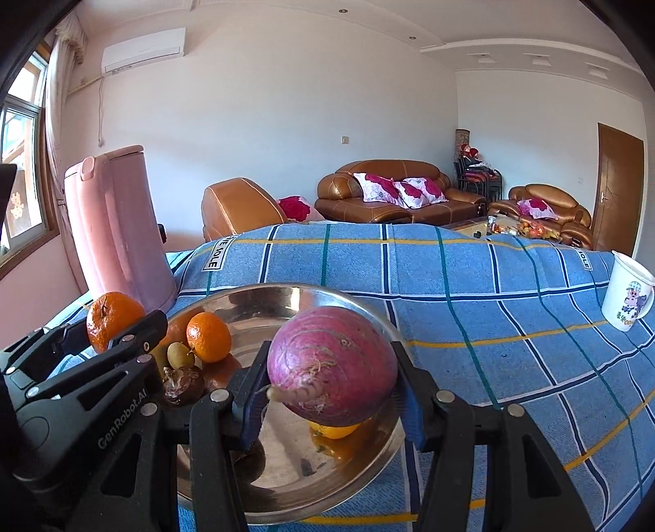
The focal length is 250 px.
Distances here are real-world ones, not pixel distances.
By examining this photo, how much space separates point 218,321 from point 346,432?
14.3 centimetres

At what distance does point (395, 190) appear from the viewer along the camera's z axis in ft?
7.631

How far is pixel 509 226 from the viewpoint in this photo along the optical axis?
162.1 cm

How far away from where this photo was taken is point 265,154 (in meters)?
2.149

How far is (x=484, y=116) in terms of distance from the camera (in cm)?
293.5

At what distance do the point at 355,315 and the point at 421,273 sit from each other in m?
0.233

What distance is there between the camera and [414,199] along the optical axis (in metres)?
2.350

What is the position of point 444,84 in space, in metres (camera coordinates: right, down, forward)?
(1.914, -3.325, 2.919)

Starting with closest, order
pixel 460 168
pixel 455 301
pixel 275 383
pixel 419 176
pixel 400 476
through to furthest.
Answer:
pixel 275 383 → pixel 400 476 → pixel 455 301 → pixel 419 176 → pixel 460 168

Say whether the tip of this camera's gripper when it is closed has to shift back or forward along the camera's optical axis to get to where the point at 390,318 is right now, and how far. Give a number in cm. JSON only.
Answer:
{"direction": "forward", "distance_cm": 13.3}

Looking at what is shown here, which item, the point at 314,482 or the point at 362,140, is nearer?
the point at 314,482

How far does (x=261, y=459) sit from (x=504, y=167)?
14.719 ft

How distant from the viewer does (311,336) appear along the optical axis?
8.5cm

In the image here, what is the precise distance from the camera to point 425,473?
0.380 ft

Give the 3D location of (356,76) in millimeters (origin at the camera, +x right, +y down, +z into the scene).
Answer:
(307, -2436, 2233)

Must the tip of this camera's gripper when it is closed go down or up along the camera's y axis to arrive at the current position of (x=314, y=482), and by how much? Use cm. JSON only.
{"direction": "down", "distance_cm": 8.7}

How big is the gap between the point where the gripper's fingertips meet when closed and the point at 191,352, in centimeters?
14.8

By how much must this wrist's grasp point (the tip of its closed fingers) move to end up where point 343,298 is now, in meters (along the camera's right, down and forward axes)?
(0.011, -0.021, 0.112)

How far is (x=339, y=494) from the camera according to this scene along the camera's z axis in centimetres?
9.0

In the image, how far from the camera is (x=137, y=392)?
0.065 m

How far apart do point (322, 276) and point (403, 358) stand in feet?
0.729

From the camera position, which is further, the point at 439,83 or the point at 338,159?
the point at 439,83

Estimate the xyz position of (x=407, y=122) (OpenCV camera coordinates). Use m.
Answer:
(1.058, -2.199, 2.853)

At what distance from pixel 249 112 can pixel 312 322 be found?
2.521 m

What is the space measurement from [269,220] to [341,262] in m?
0.901

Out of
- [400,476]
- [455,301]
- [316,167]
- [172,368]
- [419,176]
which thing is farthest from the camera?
[419,176]
